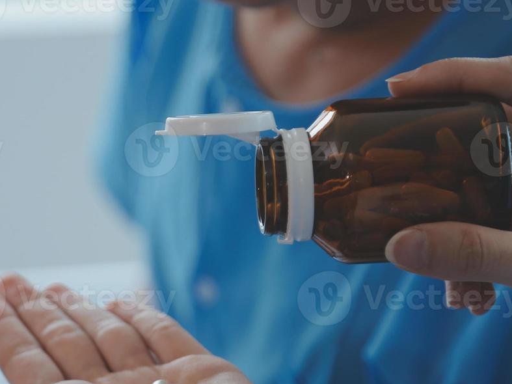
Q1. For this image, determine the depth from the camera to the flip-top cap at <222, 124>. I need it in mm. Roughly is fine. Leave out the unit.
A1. 407

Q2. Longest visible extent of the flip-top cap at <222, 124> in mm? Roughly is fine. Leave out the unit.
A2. 39

